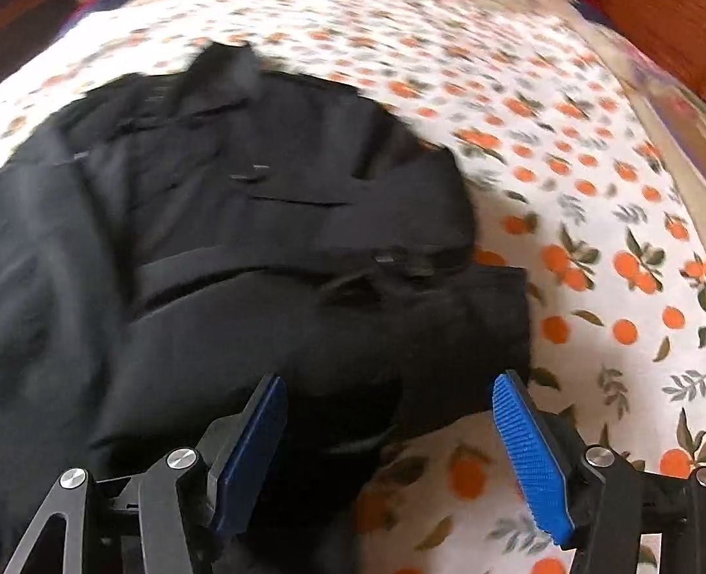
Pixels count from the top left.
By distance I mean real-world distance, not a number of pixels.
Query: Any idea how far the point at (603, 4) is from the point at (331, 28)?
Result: 1089 millimeters
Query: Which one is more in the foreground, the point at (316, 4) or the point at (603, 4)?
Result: the point at (316, 4)
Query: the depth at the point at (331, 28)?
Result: 544 millimeters
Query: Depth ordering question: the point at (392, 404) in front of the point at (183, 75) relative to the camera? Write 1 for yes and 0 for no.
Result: 1
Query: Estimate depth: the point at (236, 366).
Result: 156 millimeters
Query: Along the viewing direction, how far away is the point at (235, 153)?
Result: 322 millimeters
